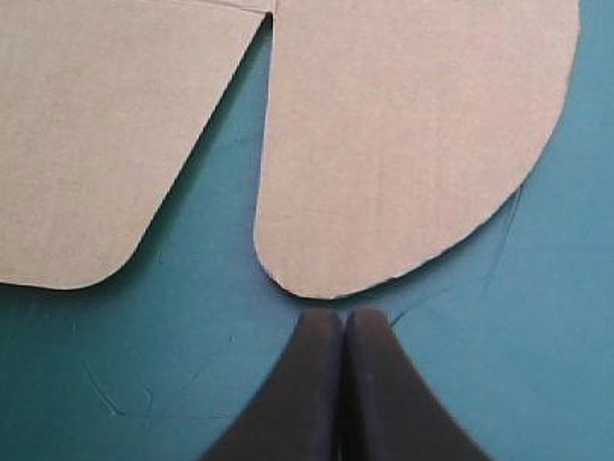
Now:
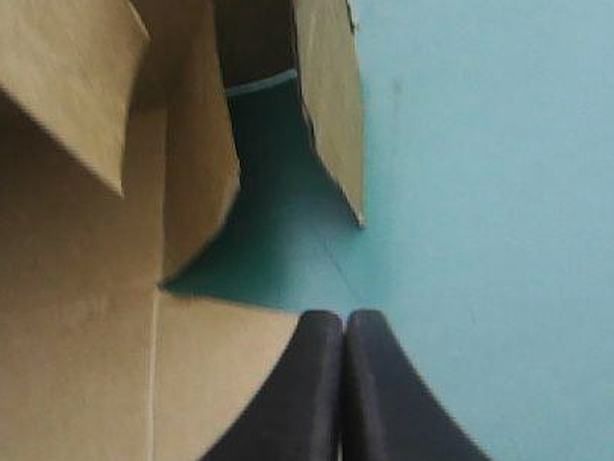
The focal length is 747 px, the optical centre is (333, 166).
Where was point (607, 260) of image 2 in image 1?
out of view
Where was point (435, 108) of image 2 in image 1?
out of view
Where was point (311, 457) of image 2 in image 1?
on the gripper
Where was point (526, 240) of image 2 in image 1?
out of view
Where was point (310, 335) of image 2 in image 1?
on the gripper
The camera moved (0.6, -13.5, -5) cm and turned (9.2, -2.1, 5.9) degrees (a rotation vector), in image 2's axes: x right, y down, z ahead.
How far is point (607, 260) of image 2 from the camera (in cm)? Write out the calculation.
Same point in image 1: out of view, so can't triangulate
Depth by eye ~ 33.3 cm
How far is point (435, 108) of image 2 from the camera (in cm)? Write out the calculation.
Same point in image 1: out of view, so can't triangulate
Depth by eye ~ 38.0 cm
